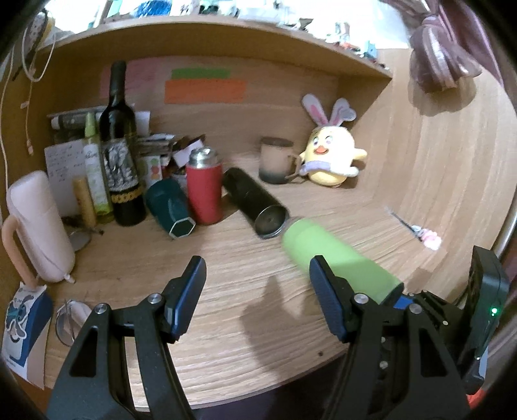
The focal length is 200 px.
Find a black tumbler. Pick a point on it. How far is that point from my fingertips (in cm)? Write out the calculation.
Where the fingertips would meet: at (257, 261), depth ≈ 13.1 cm
Black tumbler: at (255, 207), depth ≈ 31.1 cm
Ahead = object depth − fingertip depth = 31.1 − 13.1 = 18.0 cm
Right of the fingertips ≈ -0.4 cm
Down from the fingertips ≈ -3.8 cm
Straight-line distance = √(ahead² + right² + down²) = √(18.0² + (-0.4)² + (-3.8)²) = 18.4 cm
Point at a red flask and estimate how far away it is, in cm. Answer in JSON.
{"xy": [204, 191], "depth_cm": 31.0}
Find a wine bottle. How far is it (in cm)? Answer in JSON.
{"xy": [121, 155], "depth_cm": 25.4}
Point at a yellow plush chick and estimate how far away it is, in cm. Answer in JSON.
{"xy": [330, 155], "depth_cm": 49.0}
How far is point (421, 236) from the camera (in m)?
0.336
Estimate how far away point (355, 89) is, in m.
0.471
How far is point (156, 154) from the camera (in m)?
0.350
